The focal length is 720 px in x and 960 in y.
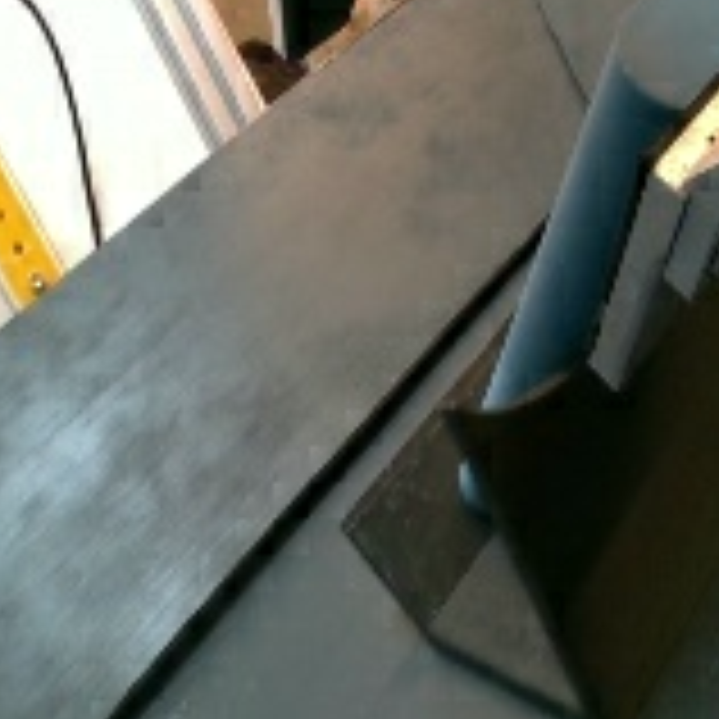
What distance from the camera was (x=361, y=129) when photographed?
1.630ft

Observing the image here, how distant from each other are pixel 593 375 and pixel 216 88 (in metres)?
0.462

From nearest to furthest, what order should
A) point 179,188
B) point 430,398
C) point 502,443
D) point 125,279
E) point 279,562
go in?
point 502,443 → point 279,562 → point 430,398 → point 125,279 → point 179,188

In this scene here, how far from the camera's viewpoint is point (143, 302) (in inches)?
17.20

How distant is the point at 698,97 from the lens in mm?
115

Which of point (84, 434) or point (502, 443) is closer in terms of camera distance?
point (502, 443)

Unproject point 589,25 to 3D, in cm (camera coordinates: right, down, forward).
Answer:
(16.6, -18.1, 49.5)

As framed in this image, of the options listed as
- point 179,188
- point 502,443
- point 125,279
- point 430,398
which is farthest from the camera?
point 179,188

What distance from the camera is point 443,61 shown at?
527mm

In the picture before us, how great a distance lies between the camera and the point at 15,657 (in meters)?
0.344

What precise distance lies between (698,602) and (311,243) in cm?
31.3

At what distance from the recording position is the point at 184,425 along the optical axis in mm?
394

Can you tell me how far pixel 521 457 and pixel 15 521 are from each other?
309mm

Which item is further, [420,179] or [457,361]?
[420,179]

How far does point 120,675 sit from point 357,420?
14.5cm

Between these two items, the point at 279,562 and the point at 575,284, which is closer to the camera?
the point at 575,284

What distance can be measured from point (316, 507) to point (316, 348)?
72 millimetres

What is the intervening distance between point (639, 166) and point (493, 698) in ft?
0.415

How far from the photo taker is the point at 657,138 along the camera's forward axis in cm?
11.7

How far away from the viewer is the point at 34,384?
1.361 ft

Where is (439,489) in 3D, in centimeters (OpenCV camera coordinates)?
(2.8, 3.4, 25.0)

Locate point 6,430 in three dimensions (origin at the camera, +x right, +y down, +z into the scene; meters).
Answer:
(-0.192, 0.028, 0.402)

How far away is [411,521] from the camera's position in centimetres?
24.5
